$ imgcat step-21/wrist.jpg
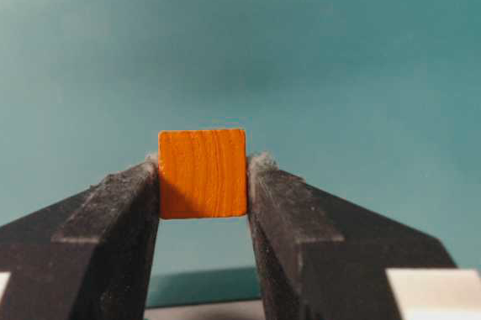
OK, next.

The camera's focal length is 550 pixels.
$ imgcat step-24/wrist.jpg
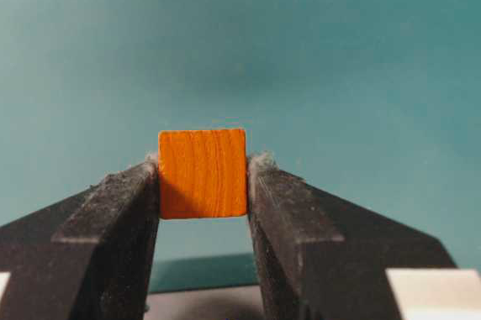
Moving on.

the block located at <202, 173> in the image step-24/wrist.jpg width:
0.02 m
